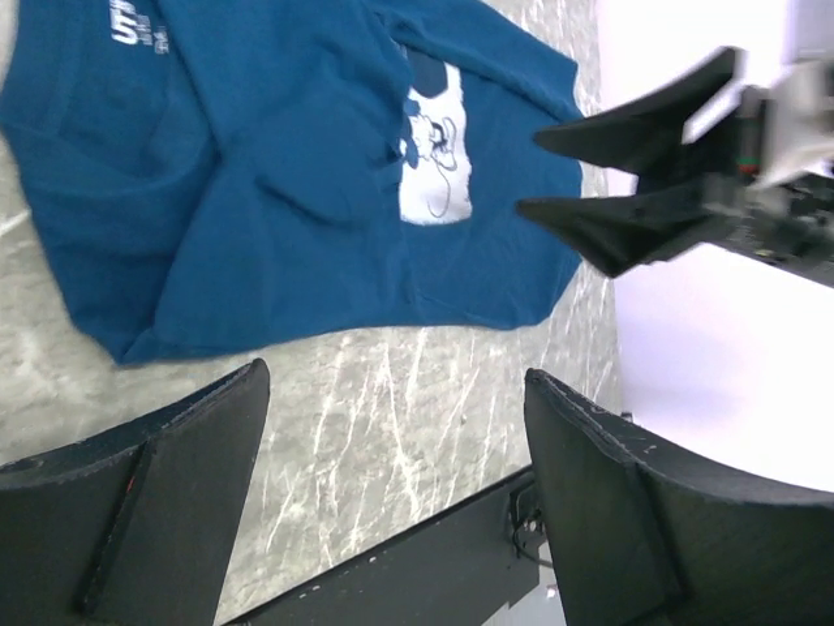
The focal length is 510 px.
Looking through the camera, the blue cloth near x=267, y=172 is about 31.5cm away.
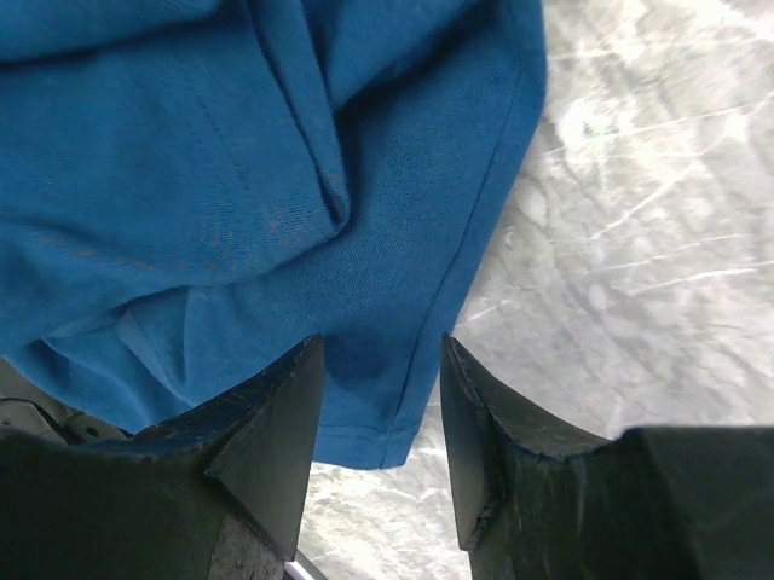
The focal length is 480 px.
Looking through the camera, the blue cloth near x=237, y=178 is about 11.3cm away.
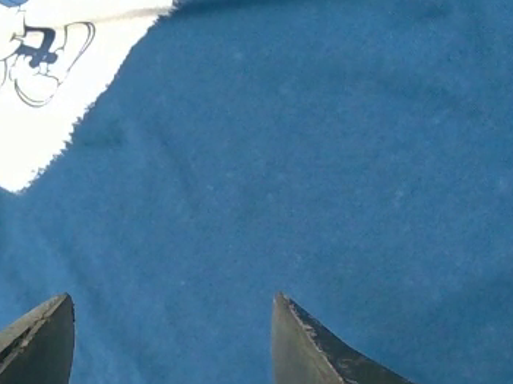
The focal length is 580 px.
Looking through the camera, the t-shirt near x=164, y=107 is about 25.3cm away.
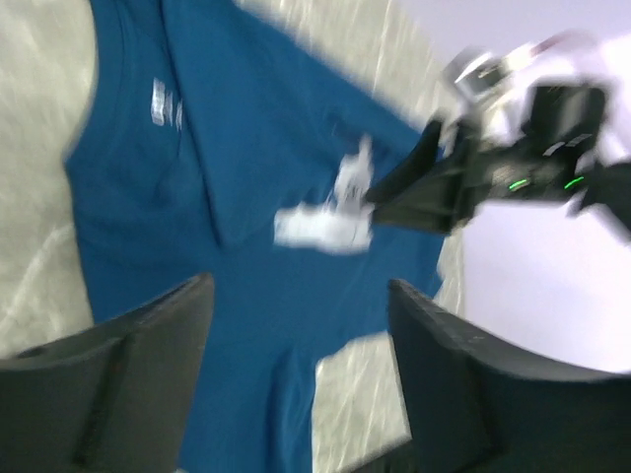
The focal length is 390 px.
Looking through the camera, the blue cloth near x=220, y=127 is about 32.3cm away.
